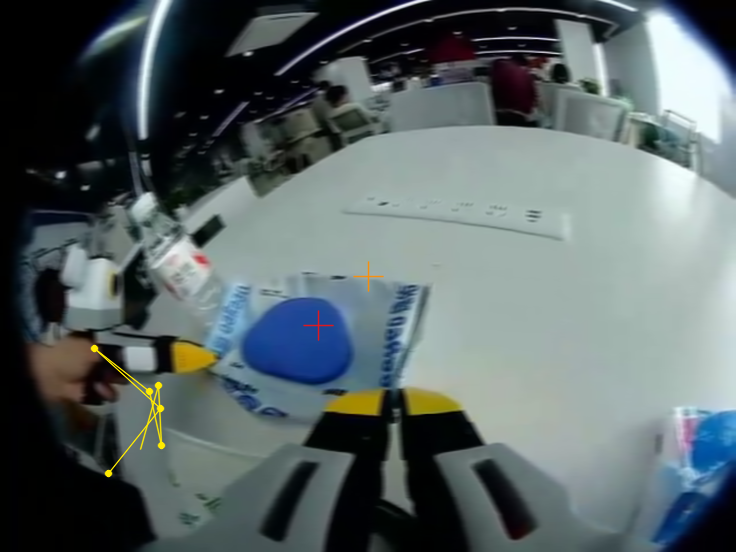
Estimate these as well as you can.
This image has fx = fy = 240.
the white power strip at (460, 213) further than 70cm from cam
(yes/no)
no
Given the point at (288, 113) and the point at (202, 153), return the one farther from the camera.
the point at (288, 113)
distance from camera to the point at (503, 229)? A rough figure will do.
25cm
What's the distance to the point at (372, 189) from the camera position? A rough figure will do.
43cm
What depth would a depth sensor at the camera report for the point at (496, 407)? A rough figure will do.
12cm
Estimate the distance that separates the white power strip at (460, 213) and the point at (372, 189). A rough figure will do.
20cm
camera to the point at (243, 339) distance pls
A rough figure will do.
20cm
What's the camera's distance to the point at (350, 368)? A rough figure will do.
17cm
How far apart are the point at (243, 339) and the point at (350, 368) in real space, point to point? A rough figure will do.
12cm
